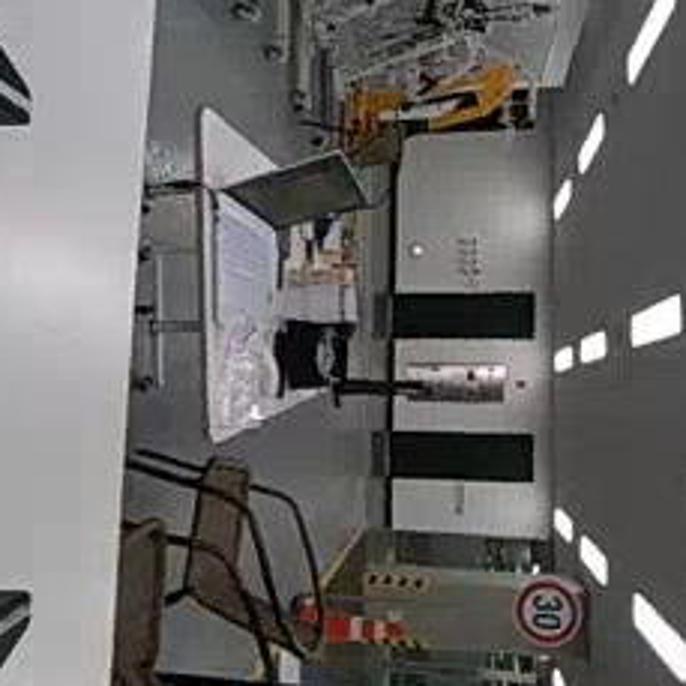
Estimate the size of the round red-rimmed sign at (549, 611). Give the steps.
Real span ~ 44.8 cm
Opposite edges: (549, 579), (549, 645)
Span in the image = 645 - 579 = 66 px
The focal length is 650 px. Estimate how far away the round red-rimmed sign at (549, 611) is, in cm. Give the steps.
Depth = focal length * real span / span in the image = 650 * 44.8 / 66 = 441.2 cm
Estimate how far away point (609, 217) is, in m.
6.73
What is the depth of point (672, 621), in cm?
459.5
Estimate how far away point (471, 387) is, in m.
10.02
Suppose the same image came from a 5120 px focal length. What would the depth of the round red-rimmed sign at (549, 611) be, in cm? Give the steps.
Depth = focal length * real span / span in the image = 5120 * 44.8 / 66 = 3475.4 cm
